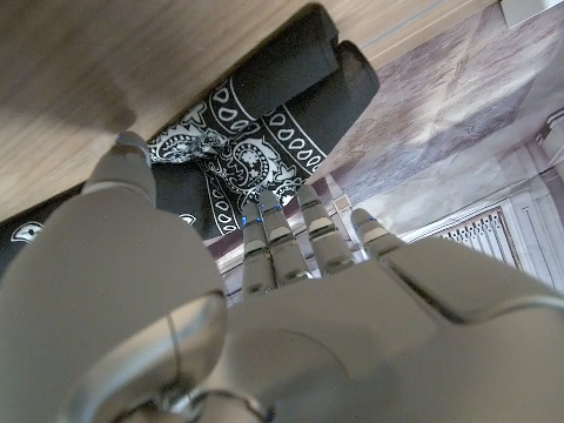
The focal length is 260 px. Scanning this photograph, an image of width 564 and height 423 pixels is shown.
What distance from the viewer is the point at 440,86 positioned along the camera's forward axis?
1.617 ft

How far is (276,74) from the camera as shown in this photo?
0.424 ft

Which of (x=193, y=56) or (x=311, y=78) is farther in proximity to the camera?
(x=311, y=78)

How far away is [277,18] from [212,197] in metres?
0.128

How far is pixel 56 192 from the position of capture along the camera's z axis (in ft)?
0.517

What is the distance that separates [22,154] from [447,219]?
22.63 inches

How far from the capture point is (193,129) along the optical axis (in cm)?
14.8

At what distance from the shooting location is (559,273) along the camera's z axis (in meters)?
0.521

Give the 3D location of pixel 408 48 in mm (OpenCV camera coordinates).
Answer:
(191, -230, 434)

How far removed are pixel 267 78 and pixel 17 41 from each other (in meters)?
0.097

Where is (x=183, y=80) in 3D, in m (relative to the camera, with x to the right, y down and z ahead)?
(-0.045, -0.054, 0.115)

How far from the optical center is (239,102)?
13.7cm

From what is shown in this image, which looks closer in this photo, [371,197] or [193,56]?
[193,56]

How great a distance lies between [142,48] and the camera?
0.079m

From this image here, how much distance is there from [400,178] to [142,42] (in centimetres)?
50.1

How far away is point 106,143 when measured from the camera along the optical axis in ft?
0.430

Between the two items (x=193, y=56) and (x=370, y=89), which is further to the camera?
(x=370, y=89)
